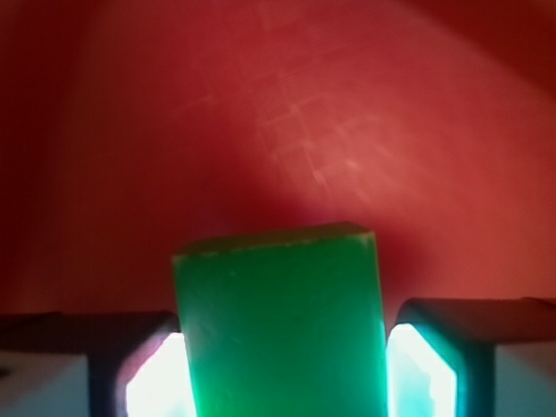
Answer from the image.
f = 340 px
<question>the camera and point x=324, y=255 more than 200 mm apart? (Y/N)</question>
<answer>N</answer>
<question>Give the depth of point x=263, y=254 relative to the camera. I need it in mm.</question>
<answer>around 69 mm</answer>
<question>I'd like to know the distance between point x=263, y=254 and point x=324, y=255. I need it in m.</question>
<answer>around 0.012 m</answer>
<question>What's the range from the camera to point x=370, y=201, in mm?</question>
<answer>around 106 mm</answer>
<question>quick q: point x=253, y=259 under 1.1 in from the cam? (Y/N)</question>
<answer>N</answer>
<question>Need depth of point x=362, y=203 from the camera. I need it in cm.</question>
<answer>around 10.6 cm</answer>
